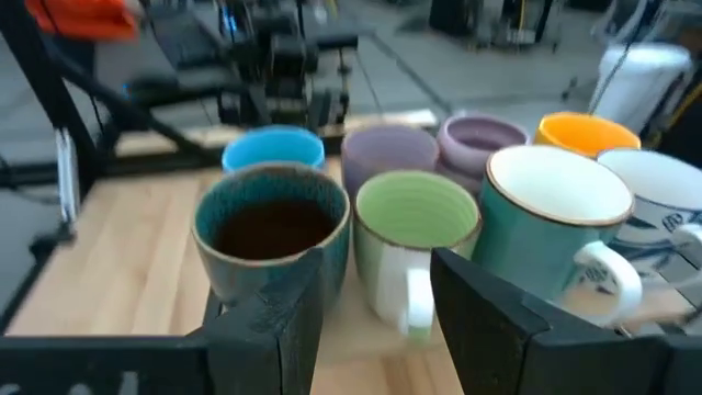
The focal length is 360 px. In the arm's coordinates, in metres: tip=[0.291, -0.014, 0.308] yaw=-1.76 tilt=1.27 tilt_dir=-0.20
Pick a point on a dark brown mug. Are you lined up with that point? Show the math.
Dark brown mug: at (272, 229)
Where the gripper would land if lowered vertically: below the image
Error right in the image ≈ -0.070 m
Error up in the image ≈ 0.137 m
Image right, in the arm's axes = (cos(yaw), sin(yaw)) = (cos(-1.76), sin(-1.76)) = (-0.188, -0.982)
Image up, in the arm's axes = (-sin(yaw), cos(yaw)) = (0.982, -0.188)
Move = error right * image right + error up * image up = -0.070 * (-0.188, -0.982) + 0.137 * (0.982, -0.188) = (0.148, 0.043) m
Goal = tip + move = (0.291, -0.014) + (0.148, 0.043) = (0.439, 0.029) m
Distance to move = sqrt(0.148^2 + 0.043^2) = 0.154 m
Lined up (within 0.02 m)? 0.154 >= 0.02, so no
